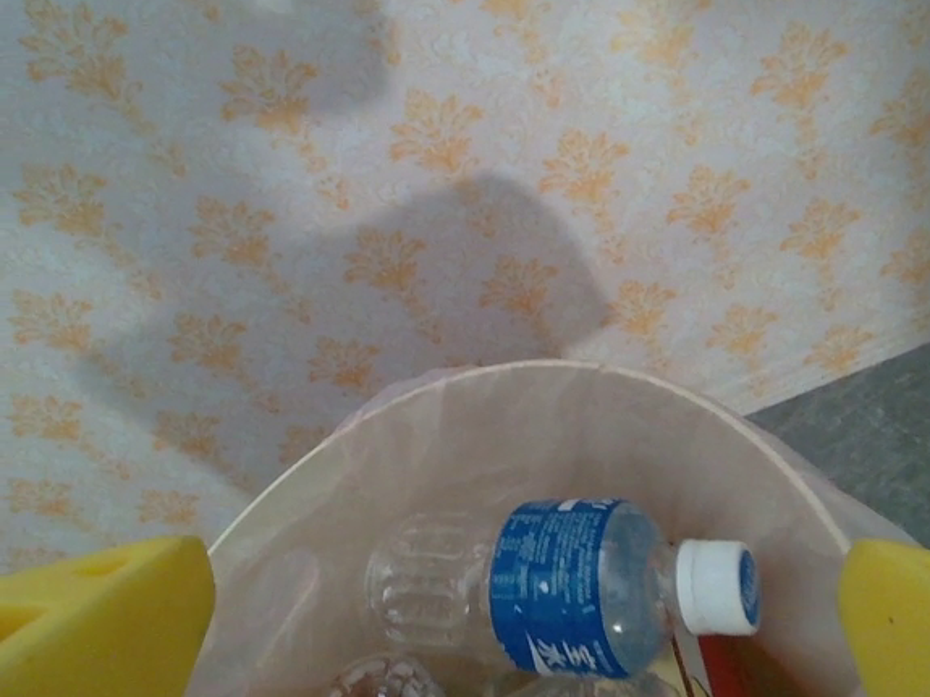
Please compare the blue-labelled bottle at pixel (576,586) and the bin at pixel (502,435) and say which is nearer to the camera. the blue-labelled bottle
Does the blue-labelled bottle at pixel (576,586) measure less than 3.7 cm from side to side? no
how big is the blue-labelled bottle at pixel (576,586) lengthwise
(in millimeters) about 153 mm
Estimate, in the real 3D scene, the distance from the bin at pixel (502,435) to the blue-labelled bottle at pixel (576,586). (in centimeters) about 8.4 cm
